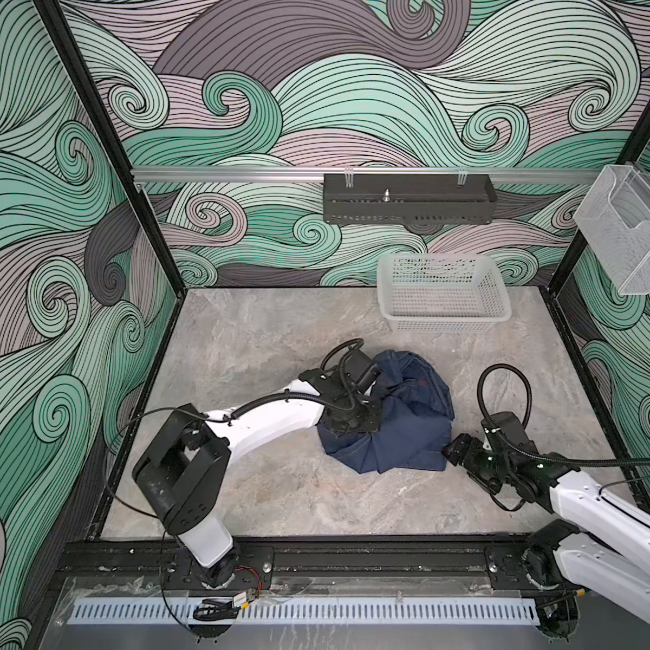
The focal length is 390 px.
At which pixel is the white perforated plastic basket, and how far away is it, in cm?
(418, 292), 123.9 cm
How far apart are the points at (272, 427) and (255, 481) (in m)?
0.404
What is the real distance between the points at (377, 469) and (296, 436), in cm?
20.8
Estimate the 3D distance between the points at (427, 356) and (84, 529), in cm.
88.2
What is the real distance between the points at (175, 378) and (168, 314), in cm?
27.0
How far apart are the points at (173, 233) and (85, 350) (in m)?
0.431
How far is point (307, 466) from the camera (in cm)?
88.1
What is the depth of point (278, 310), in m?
1.196
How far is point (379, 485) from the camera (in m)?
0.856
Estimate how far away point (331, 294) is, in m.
1.237
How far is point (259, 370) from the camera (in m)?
1.052
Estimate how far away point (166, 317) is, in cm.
121.3
